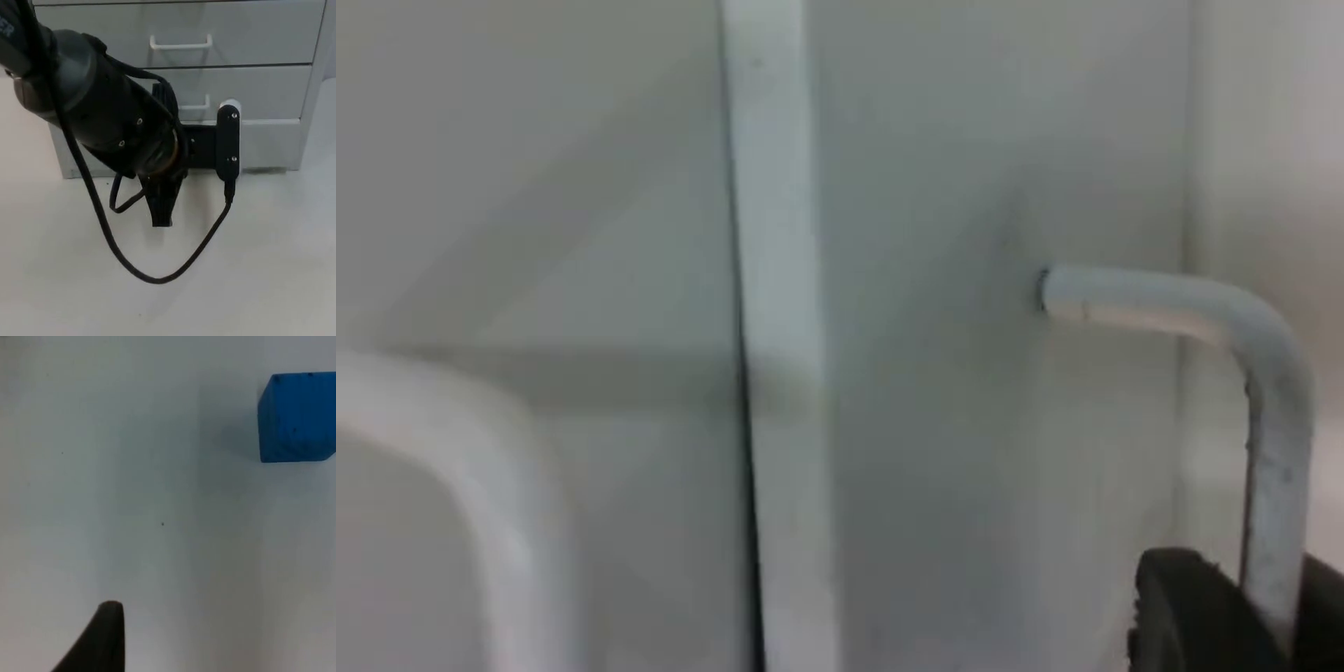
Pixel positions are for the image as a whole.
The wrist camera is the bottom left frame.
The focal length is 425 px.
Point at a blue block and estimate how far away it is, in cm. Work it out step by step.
Position in the image: (304, 416)
Edge pixels: (301, 372), (306, 460)
Size in pixels = √((306 - 301)² + (460 - 372)²) = 88 px
Physical size ≈ 6.4 cm
Depth = focal length × physical size / size in pixels = 425 × 6.4 / 88 = 30.9 cm
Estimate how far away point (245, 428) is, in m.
0.343
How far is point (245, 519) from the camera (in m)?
0.328
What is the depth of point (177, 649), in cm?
31.3
